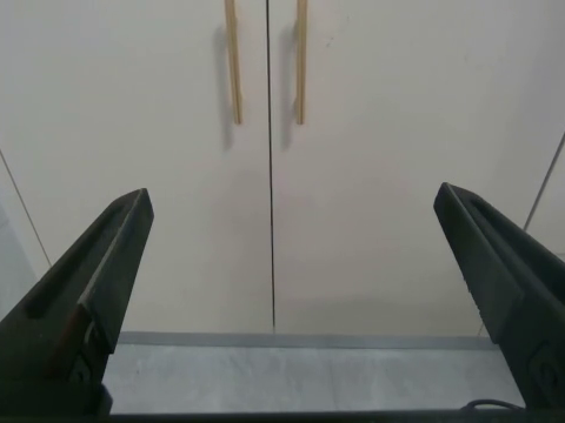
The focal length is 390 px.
Q1. Give me the direct distance from the point at (498, 42) to the point at (520, 203). [cm] Roughly is fine. Don't use digits.
A1. Twenty-five centimetres

Q2. What distance separates the point at (310, 96) from the point at (300, 281)? [cm] Roughly is fine. Don't use digits.
A2. Thirty-three centimetres

Q3. Depth-wise, how much farther is the point at (300, 281) than the point at (520, 203)? [cm] Roughly is fine. Don't use digits.
A3. Nine centimetres

Q4. Tell me the distance from the viewpoint to the point at (303, 207). [cm] Roughly is fine. Don't use digits.
A4. Sixty centimetres

Q5. Please identify which of the point at (498, 42) and the point at (334, 179) is nearest the camera.
A5. The point at (498, 42)

